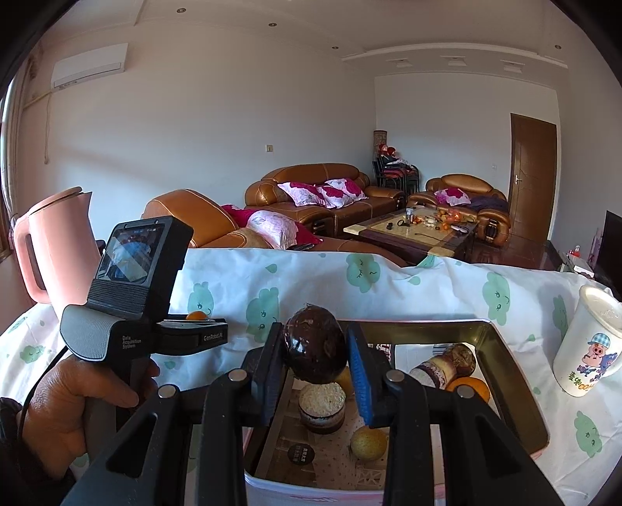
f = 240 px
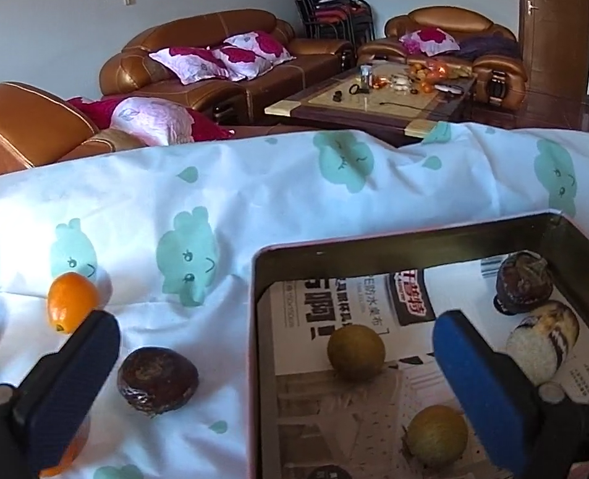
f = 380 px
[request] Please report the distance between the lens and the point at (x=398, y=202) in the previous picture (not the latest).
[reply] 3.32 m
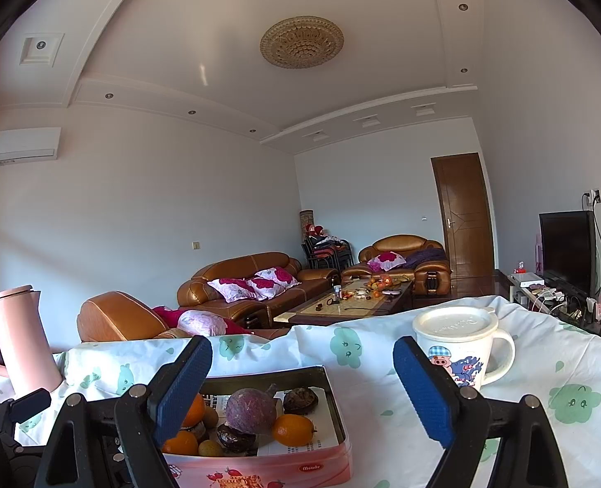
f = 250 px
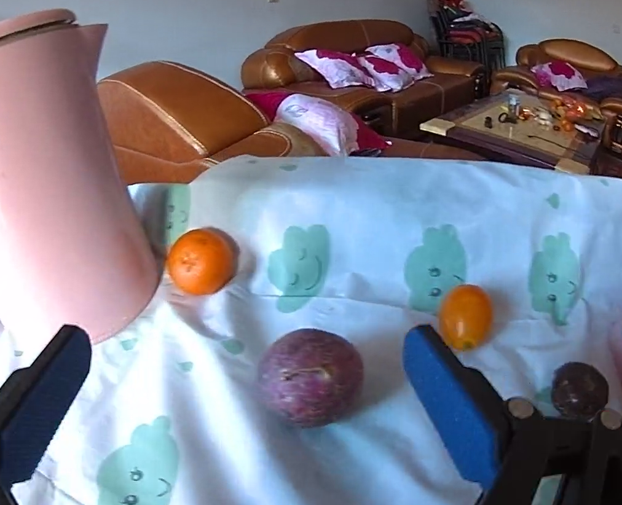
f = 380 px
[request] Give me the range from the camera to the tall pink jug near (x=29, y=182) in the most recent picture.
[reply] 0.17 m
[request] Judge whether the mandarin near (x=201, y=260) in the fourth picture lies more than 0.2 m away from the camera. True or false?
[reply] True
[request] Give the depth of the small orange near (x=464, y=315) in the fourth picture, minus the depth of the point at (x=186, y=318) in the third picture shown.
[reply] -1.15 m
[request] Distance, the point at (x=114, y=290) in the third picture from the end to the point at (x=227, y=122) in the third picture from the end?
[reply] 1.98 m
